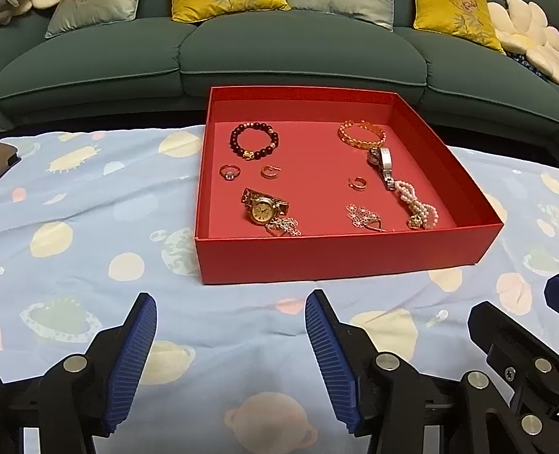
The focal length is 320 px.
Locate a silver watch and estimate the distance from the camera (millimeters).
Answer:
(384, 163), 320 millimeters

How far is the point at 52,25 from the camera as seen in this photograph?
2.856 ft

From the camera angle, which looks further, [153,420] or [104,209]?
[104,209]

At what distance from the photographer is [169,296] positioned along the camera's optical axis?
0.215 m

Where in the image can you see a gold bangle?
(362, 133)

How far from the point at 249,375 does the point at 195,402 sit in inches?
1.44

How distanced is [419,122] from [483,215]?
0.142 meters

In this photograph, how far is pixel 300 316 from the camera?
0.692ft

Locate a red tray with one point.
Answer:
(335, 258)

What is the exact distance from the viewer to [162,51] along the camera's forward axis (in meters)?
0.751

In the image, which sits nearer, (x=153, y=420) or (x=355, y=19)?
(x=153, y=420)

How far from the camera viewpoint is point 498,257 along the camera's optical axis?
0.859ft

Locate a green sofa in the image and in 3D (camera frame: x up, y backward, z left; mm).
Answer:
[230, 40], at (503, -769, 116)

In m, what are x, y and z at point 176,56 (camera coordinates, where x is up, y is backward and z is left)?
(0.461, -0.756, 0.264)

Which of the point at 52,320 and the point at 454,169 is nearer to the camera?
the point at 52,320

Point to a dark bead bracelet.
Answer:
[254,140]

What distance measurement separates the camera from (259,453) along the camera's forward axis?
14.9 cm

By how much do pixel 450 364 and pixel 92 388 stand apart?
0.712 ft

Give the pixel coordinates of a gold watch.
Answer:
(265,206)

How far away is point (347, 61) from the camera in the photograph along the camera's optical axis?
77.4cm

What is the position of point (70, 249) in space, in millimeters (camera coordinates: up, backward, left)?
(-20, -234, 175)

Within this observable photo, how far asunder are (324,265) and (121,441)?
6.80 inches

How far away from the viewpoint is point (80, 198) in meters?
0.272
